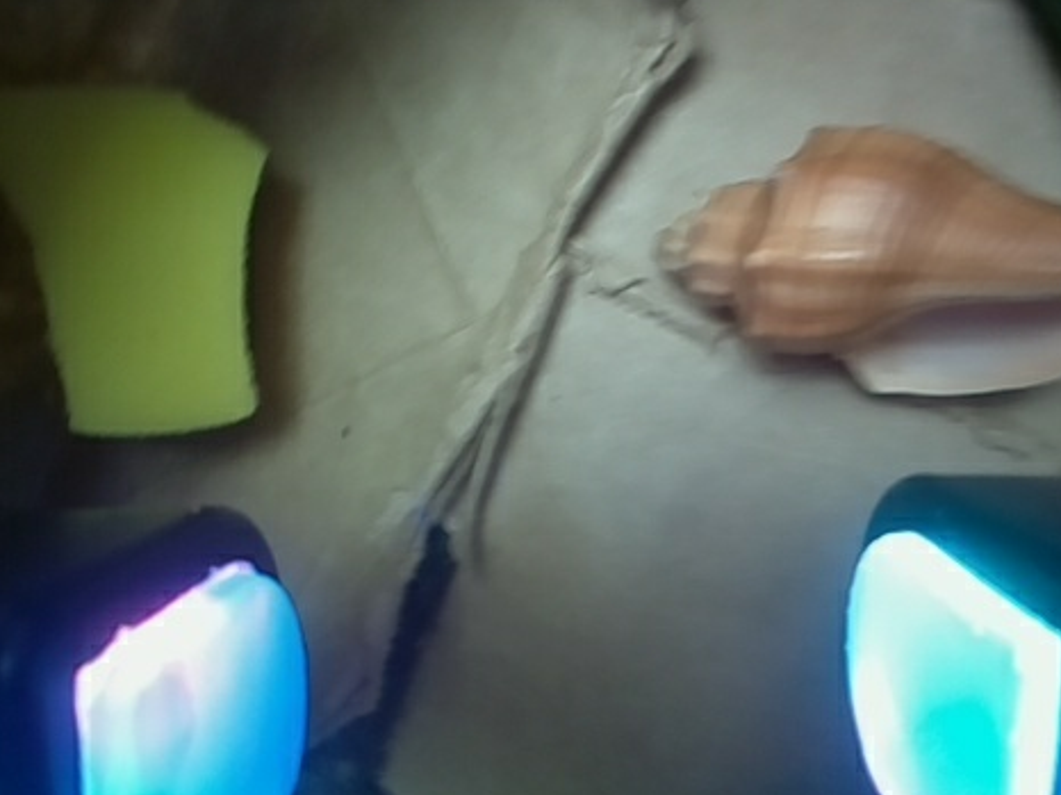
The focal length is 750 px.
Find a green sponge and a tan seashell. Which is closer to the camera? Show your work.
Green sponge: at (137, 256), depth ≈ 11.4 cm
Tan seashell: at (907, 269), depth ≈ 8.7 cm
Depths: 8.7 < 11.4
Answer: tan seashell
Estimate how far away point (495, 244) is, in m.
0.13
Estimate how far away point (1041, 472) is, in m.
0.10
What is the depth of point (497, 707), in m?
0.12
